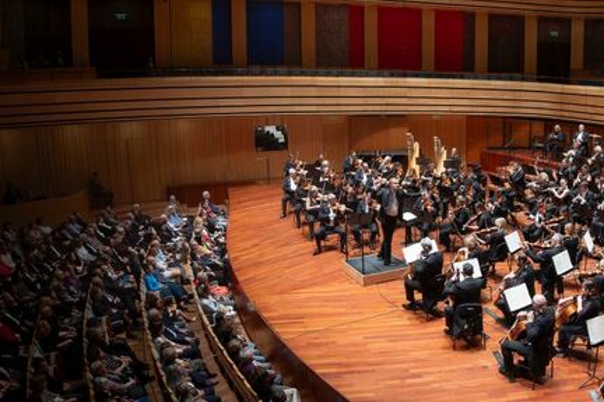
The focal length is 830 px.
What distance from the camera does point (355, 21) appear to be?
20.4m

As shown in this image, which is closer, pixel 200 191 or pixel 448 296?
pixel 448 296

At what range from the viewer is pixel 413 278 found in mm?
9625

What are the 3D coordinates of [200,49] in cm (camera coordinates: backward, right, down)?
(-1942, -227, -349)

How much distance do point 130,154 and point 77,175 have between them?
46.3 inches

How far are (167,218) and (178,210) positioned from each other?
3.84ft

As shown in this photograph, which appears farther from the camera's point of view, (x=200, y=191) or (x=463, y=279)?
(x=200, y=191)

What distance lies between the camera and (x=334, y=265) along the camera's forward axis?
39.6ft

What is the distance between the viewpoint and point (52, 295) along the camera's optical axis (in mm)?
10362

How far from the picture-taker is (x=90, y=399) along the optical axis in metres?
7.88

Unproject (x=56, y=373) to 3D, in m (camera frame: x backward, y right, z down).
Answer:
(-8.39, -2.30, 1.64)

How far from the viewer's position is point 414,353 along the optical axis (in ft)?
28.4

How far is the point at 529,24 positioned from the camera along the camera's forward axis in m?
21.0

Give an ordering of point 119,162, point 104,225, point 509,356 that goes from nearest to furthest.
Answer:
point 509,356 < point 104,225 < point 119,162

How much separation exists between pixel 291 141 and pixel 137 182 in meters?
3.67

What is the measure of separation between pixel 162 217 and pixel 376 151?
5.84m

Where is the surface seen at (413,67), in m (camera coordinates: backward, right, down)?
(-20.87, 2.84, -3.41)

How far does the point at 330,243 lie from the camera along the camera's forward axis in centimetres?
1324

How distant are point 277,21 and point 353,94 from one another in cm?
261

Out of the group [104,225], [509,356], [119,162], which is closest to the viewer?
[509,356]

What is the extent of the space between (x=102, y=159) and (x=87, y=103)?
1.50 meters

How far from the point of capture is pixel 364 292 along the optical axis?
35.8ft

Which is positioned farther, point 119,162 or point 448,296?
point 119,162
